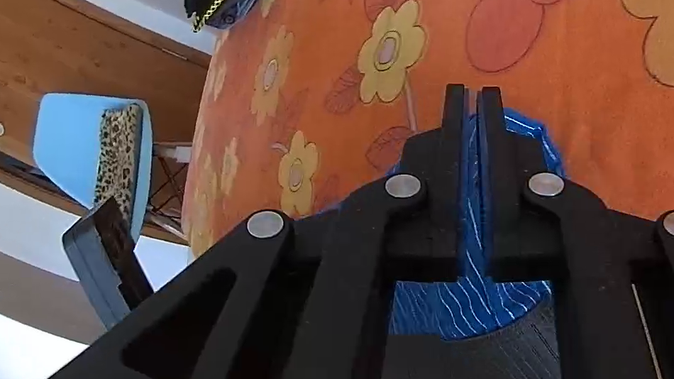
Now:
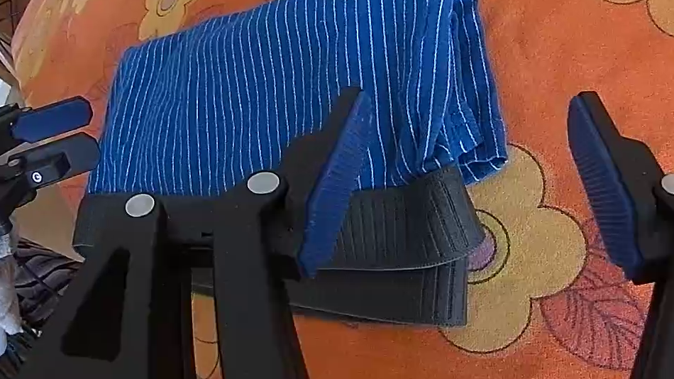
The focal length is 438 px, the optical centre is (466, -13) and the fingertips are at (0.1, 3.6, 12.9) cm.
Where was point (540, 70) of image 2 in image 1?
[622, 185]
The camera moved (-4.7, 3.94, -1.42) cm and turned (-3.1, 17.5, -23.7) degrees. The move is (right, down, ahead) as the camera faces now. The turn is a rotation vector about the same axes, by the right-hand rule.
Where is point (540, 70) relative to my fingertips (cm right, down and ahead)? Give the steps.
Same point in image 1: (622, 185)
Lens distortion: large, but it mostly cancels out here
Corrected for the turn = (622, 185) rotated by (3.1, -17.5, 23.7) degrees = (402, 169)
Disparity in x = 402 − 540 = -138 px
Pixels from centre = 402 − 466 = -64 px
Depth = (focal length × move right − pixels from centre × move ahead) / disparity = (438 × (-4.7) − (-64) × (-1.42)) / (-138) = (-2058.6 − 90.88) / (-138) = -2149.48 / (-138) = 15.6 cm
Right of the camera = (x − centre x) × depth / focal length = (540 − 466) × 15.6 / 438 = 2.6 cm
Down from the camera = (y − centre y) × depth / focal length = (70 − (-13)) × 15.6 / 438 = 3.0 cm
From the fingertips = (right, down, depth) − fingertips = (2.6, 3.0, 15.6) − (0.1, 3.6, 12.9) = (2.5, -0.6, 2.7) cm
Is that point where the fingertips would close? no
